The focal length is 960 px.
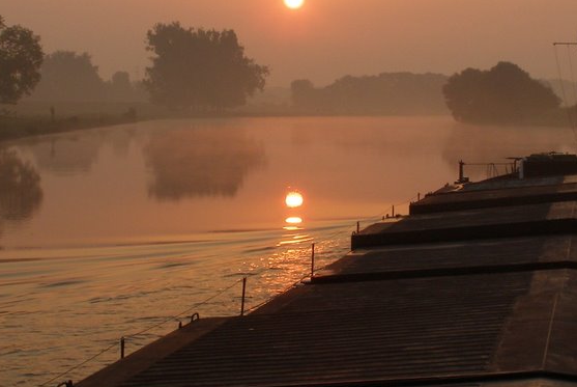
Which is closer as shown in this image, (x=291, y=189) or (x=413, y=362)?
(x=413, y=362)

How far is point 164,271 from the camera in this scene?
105ft

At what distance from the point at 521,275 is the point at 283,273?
37.8 feet

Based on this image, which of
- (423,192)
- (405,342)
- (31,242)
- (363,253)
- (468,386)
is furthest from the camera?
(423,192)

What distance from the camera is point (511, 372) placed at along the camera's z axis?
13806 millimetres

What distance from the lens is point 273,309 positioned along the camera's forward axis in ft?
68.2

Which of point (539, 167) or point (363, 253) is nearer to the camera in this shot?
point (363, 253)

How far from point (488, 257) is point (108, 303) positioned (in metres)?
10.5

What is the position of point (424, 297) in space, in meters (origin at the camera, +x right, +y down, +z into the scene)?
(2.92, 2.22, 20.64)

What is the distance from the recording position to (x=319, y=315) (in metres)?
19.7

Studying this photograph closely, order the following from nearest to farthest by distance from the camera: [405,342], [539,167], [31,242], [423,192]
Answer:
[405,342]
[31,242]
[539,167]
[423,192]

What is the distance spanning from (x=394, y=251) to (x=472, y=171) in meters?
52.7

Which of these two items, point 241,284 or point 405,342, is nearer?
point 405,342

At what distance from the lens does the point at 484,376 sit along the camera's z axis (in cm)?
1387

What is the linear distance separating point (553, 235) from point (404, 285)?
7309 millimetres

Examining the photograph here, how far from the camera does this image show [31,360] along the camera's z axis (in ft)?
70.1

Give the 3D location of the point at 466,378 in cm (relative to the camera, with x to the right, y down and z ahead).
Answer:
(259, 267, 1398)

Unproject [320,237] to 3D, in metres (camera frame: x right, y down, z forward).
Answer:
(1.36, 1.83, 40.62)

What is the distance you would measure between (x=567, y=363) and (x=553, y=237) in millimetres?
13410

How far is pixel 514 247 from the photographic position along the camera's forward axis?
84.8 feet

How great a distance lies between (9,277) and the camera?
3071cm

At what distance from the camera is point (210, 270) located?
106 ft

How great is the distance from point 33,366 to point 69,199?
3652 cm
